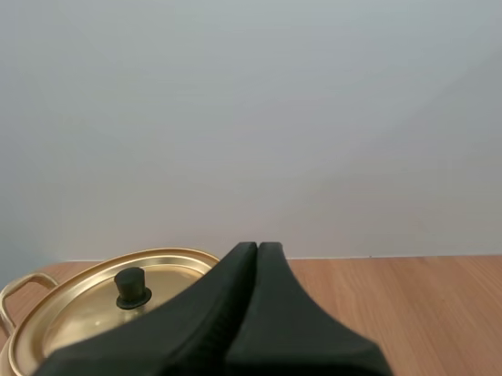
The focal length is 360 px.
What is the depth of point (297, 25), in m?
0.42
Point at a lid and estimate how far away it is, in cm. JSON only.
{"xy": [82, 314], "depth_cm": 28.7}
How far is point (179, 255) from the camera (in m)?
0.36
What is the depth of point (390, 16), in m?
0.42
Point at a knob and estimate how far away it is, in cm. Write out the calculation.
Pixel: (132, 289)
Endpoints: (124, 270), (137, 307)
Apparent size = √((137 − 124)² + (307 − 270)²) = 39 px
Actual size ≈ 3.3 cm
Depth = focal length × actual size ÷ apparent size = 360 × 3.3 ÷ 39 = 30.5 cm
